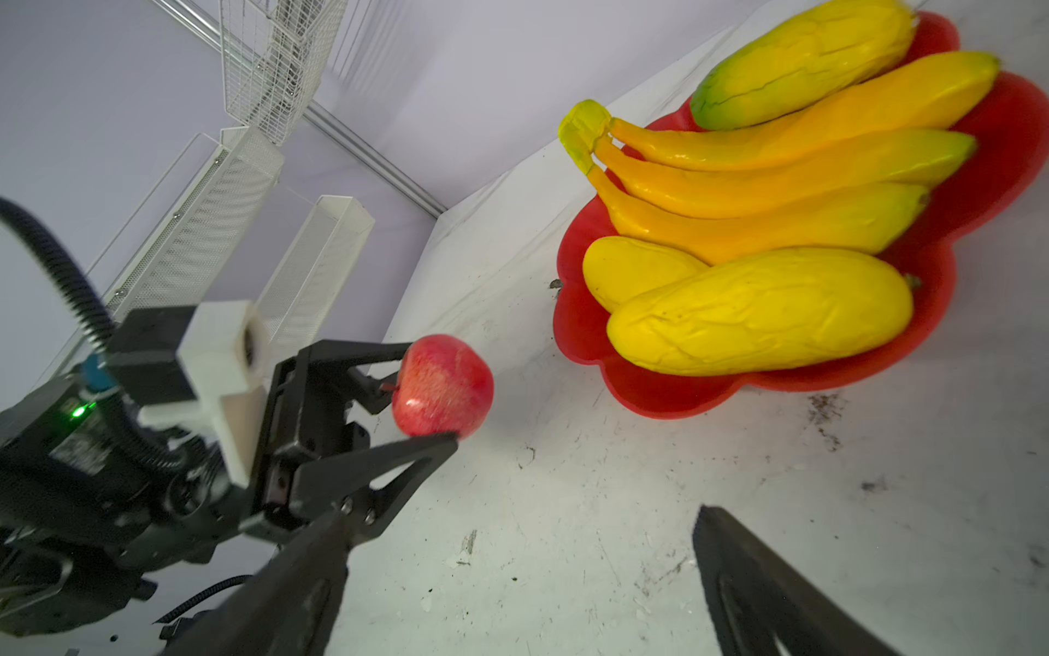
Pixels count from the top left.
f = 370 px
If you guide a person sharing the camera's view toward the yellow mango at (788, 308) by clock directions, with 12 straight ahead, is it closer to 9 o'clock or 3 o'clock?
3 o'clock.

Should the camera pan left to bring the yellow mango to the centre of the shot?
No.

